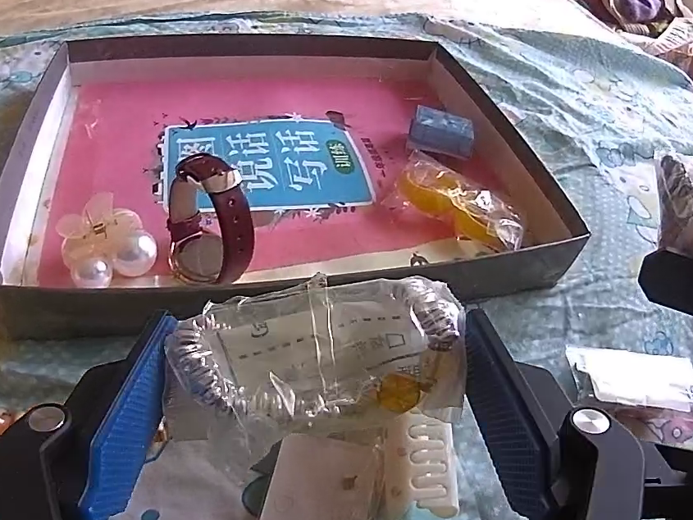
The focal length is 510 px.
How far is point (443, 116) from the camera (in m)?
0.337
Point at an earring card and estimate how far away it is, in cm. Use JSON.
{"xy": [316, 519], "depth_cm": 16.4}
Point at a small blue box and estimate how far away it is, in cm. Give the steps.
Pixel: (442, 128)
Endpoints: (410, 125), (474, 142)
Size in pixels = √((474 - 410)² + (142 - 125)²) = 66 px
Actual size ≈ 4.4 cm
Depth = focal length · actual size / size in pixels = 510 · 4.4 / 66 = 34.0 cm
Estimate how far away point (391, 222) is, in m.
0.288
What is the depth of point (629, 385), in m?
0.214
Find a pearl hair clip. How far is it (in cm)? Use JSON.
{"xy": [108, 244], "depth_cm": 21.8}
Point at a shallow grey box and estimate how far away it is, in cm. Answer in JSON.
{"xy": [514, 158], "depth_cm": 31.5}
